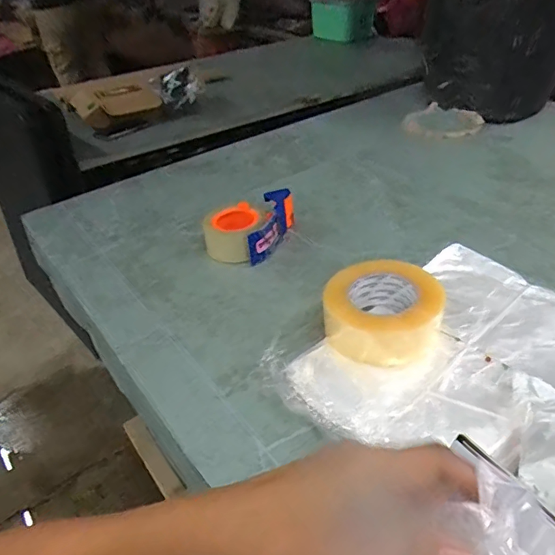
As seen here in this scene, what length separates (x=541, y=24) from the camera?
1057 mm

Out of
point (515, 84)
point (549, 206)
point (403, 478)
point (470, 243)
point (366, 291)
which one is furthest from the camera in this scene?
point (515, 84)

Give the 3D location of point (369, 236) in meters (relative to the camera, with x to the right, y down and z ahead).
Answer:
(0.153, -0.069, 0.795)

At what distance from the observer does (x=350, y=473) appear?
8.86 inches

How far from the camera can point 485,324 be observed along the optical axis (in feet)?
1.86

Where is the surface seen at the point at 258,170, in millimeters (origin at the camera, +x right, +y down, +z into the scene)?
(-45, -249, 1109)

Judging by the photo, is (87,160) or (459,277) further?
(87,160)

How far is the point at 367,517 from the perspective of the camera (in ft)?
0.71

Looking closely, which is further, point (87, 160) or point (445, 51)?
point (87, 160)

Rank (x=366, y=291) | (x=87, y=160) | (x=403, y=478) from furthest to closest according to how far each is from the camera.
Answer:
1. (x=87, y=160)
2. (x=366, y=291)
3. (x=403, y=478)

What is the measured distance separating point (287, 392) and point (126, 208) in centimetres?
61.7

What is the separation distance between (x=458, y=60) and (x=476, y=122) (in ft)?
0.54

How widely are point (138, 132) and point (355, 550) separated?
5.880 ft

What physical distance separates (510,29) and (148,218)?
91.6cm

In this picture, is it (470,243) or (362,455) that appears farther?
(470,243)

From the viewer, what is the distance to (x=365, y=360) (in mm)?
538

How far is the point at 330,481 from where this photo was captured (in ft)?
0.73

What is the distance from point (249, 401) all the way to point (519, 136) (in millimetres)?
920

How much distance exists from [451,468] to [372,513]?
0.145 ft

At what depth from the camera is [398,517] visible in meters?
0.22

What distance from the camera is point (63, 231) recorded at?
951 mm

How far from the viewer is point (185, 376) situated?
575mm

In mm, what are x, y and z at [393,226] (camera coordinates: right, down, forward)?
(195, -87, 807)
